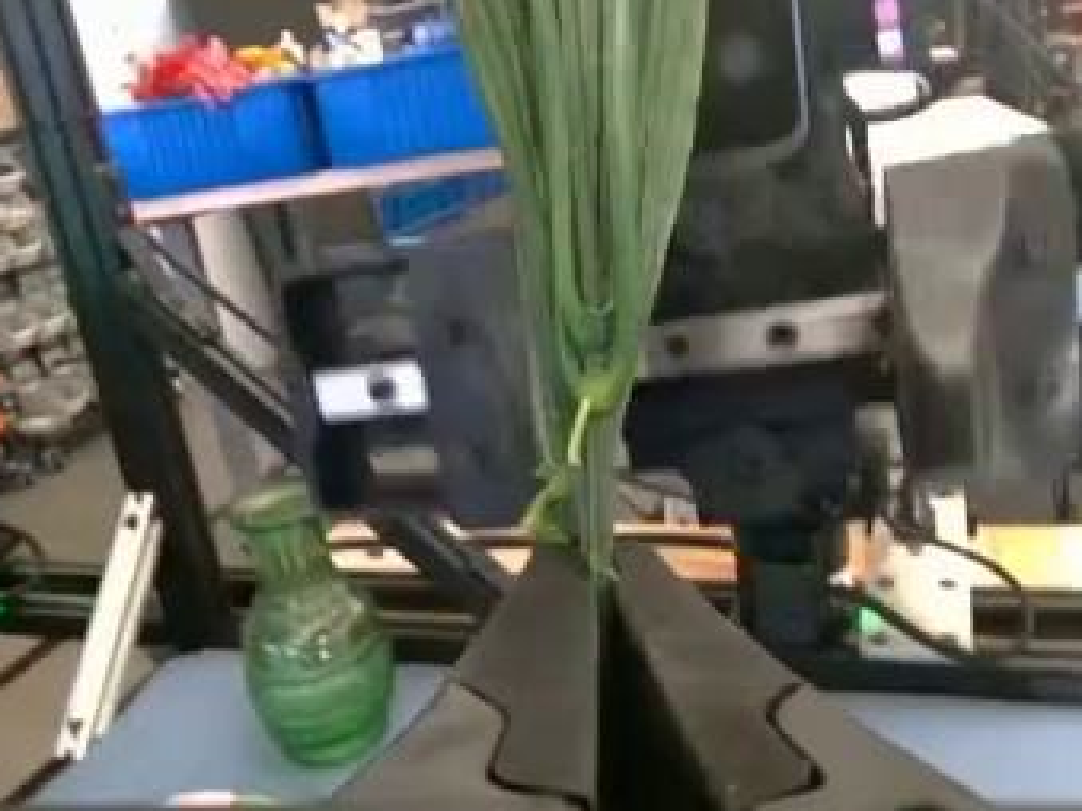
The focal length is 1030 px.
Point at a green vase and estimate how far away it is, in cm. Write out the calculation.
Position in the image: (317, 649)
Edge pixels: (244, 657), (364, 597)
Size in the image = √((364 - 244)² + (657 - 597)²) = 134 px
Physical size ≈ 6.4 cm
Depth = focal length · physical size / size in the image = 1030 · 6.4 / 134 = 49.2 cm
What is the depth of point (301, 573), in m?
0.494
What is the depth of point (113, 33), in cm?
372.5
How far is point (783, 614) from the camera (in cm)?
50.4
